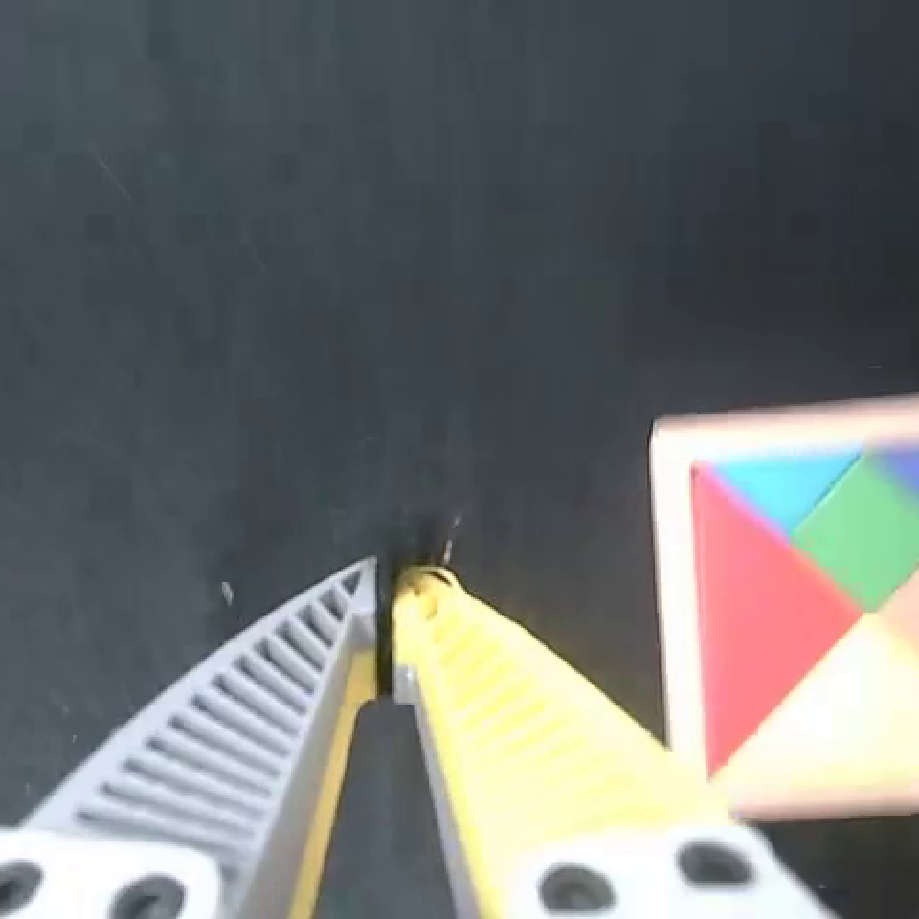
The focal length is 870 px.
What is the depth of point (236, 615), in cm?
28.0
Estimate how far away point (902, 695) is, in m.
0.268
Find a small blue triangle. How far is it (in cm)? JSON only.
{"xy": [782, 487], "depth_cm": 26.5}
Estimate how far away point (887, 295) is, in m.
0.261
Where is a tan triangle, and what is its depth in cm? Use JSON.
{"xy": [870, 718], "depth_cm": 26.9}
